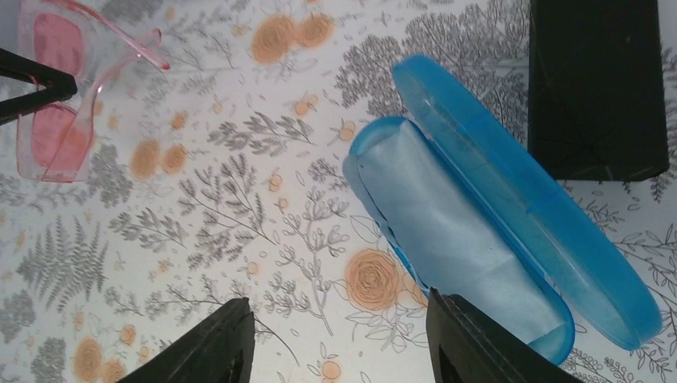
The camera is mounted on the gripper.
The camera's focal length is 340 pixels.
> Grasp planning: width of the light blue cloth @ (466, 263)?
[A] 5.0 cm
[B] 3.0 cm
A
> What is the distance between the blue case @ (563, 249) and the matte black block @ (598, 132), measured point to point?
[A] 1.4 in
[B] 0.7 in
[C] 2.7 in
C
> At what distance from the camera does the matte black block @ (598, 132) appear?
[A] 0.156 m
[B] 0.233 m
A
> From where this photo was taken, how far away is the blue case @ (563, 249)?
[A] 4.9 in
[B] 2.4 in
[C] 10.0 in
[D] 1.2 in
A
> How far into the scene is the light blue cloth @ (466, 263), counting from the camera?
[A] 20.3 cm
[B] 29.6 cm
A
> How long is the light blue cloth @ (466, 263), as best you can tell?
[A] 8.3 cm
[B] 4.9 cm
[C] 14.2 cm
C
